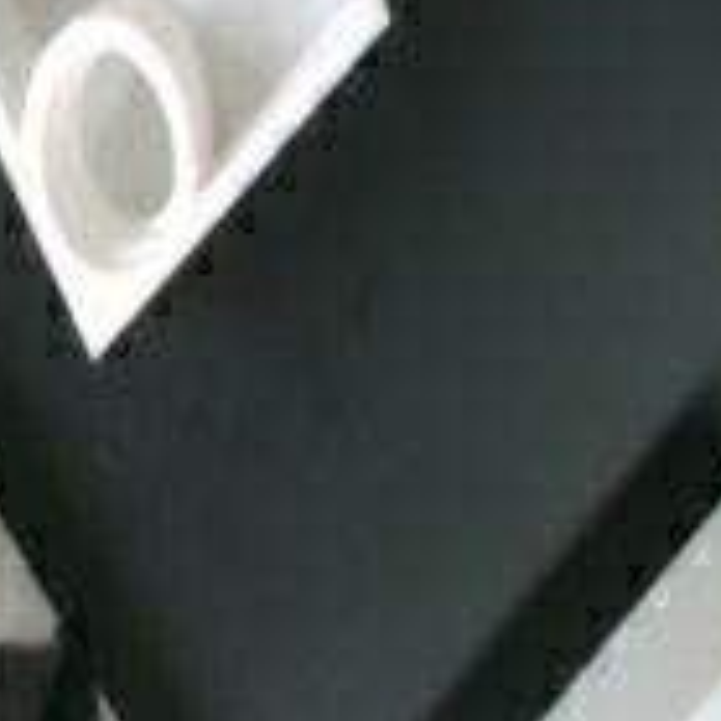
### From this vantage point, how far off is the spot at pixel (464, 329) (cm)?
roughly 19.7 centimetres

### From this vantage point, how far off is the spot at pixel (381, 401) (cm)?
roughly 20.0 centimetres

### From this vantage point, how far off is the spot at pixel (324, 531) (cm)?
roughly 20.7 centimetres

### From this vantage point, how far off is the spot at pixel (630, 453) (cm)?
roughly 20.4 centimetres

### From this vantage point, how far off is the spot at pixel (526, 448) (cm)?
roughly 20.3 centimetres

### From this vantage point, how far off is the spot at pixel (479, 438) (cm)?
roughly 20.3 centimetres

